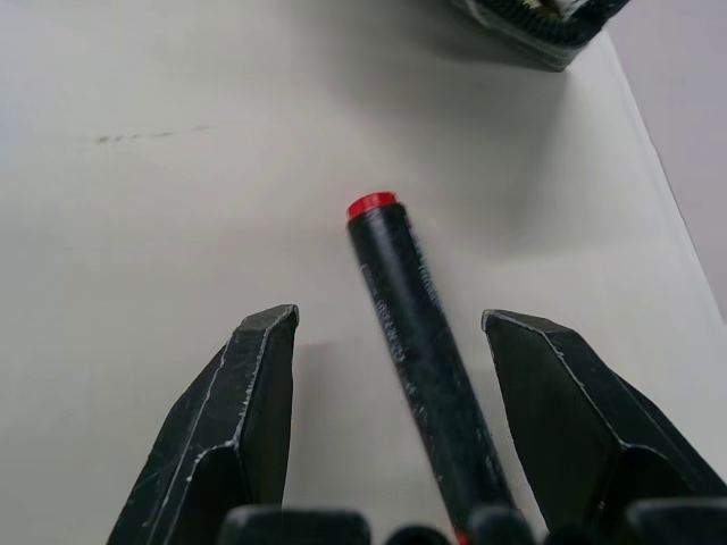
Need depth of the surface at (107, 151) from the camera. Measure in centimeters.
Depth: 12.3 centimeters.

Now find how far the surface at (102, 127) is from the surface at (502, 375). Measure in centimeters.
I'd say 12.4 centimeters.

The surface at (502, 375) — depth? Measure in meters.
Maybe 0.098 meters.

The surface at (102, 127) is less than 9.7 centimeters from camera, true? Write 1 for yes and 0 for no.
0

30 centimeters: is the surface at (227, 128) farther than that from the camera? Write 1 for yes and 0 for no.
0

